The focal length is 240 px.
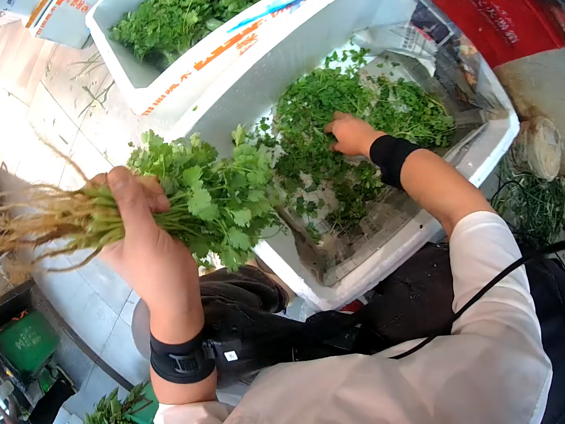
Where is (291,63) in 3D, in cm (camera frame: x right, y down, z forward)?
(2.2, -30.2, 43.0)

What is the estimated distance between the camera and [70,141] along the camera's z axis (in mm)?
654

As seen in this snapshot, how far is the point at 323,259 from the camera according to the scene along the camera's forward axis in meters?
0.563

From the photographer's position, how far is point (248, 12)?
313mm

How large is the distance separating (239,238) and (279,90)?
443 mm

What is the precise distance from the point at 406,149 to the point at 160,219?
352 mm

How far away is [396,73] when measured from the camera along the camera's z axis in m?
0.545

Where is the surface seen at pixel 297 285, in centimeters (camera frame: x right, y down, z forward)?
(2.7, 12.9, 41.3)

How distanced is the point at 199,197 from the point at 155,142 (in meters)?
0.068

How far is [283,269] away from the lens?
0.405m

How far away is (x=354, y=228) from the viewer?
594 millimetres

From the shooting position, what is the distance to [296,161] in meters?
0.622

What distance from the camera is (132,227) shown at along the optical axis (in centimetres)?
14.6

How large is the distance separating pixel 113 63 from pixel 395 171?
0.572m

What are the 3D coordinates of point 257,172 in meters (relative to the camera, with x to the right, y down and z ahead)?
(-0.027, -0.043, 0.263)

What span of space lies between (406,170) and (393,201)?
23.6cm

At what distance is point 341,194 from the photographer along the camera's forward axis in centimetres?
63.1
